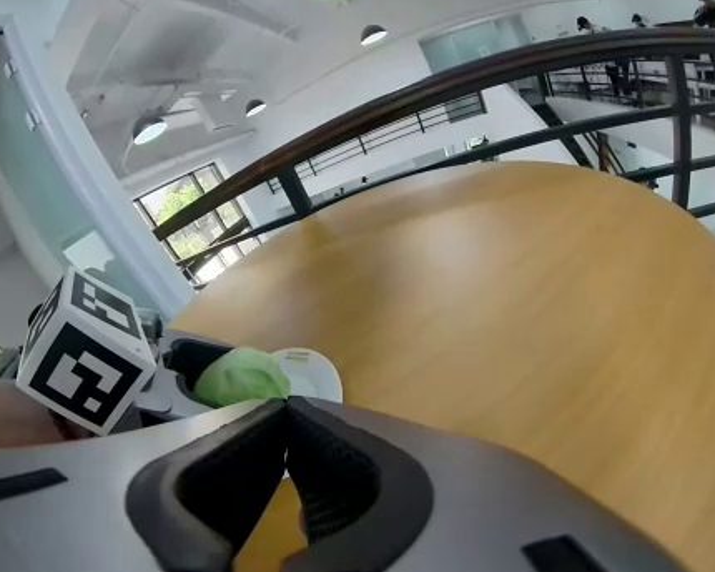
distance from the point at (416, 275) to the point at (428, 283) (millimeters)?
around 26 millimeters

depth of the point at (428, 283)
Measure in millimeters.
around 319 millimeters

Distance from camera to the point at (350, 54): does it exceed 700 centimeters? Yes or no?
no

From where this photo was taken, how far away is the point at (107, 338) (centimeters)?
around 8.8 centimeters

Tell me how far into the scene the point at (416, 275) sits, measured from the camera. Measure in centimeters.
around 34.1 centimeters

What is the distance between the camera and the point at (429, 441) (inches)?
around 2.8 inches

